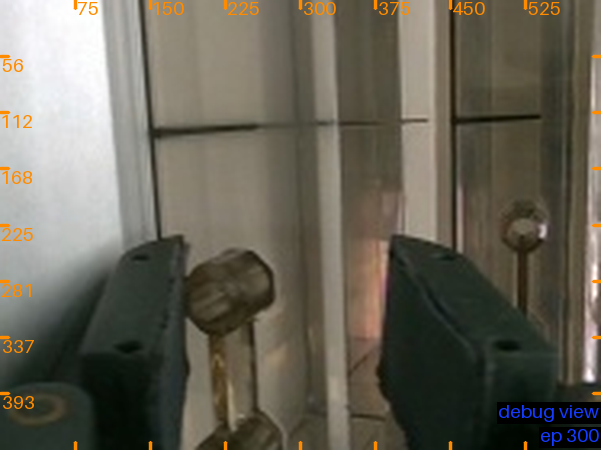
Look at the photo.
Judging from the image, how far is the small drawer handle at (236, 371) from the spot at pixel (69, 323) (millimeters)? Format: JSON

{"estimate_mm": 23}

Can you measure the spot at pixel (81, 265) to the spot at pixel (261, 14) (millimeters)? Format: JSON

{"estimate_mm": 87}

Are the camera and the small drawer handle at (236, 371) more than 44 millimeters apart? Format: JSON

{"estimate": true}

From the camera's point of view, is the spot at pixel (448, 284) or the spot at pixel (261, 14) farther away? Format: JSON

{"estimate": "spot at pixel (261, 14)"}

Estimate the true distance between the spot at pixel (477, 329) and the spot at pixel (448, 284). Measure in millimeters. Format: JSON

{"estimate_mm": 12}

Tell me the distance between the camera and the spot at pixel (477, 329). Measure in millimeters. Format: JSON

{"estimate_mm": 78}

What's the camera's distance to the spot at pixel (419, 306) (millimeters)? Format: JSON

{"estimate_mm": 88}

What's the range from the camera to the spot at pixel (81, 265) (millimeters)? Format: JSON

{"estimate_mm": 89}

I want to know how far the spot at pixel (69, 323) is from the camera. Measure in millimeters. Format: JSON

{"estimate_mm": 81}

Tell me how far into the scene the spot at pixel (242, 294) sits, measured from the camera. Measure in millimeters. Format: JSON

{"estimate_mm": 88}

